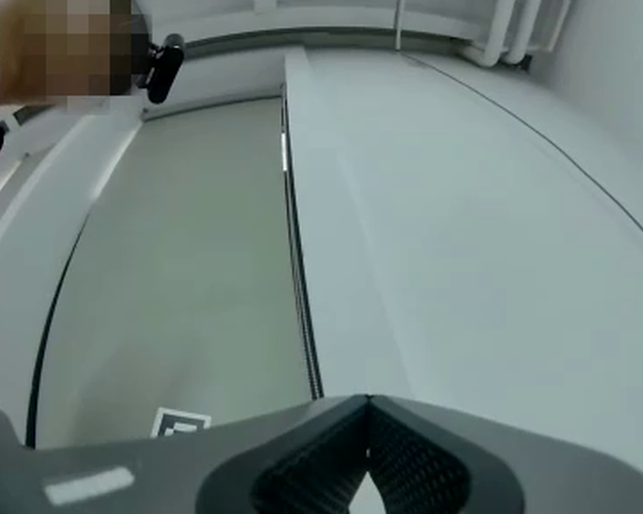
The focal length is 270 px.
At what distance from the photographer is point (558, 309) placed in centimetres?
28.7

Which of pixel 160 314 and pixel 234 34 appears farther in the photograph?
pixel 234 34

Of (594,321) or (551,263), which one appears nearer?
(594,321)

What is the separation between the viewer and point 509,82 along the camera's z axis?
3.120 ft

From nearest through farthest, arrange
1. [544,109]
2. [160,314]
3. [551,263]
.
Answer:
[551,263] < [160,314] < [544,109]

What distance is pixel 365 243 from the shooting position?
0.377 metres

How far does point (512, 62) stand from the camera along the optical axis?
1013 millimetres

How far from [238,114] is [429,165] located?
943mm

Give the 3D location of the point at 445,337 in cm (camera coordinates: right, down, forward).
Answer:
(14.4, 9.6, 28.5)

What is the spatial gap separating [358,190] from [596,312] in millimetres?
441

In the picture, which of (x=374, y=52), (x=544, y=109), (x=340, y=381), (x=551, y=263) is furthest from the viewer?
(x=374, y=52)

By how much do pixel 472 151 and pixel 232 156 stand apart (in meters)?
0.754

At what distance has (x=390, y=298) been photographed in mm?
322

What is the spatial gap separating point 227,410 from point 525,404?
0.479 m

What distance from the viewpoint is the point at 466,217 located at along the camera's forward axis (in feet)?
1.315

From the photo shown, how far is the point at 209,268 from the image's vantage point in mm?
638

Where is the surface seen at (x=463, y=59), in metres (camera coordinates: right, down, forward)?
(0.723, -1.105, 1.152)

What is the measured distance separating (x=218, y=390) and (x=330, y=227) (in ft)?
1.214

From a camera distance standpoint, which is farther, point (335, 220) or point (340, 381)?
point (335, 220)

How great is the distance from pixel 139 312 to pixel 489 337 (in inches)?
27.44

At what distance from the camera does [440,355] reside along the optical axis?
27.2 centimetres

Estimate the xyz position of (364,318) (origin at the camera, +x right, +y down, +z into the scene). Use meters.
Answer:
(0.049, 0.072, 0.309)

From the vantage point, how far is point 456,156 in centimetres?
51.2
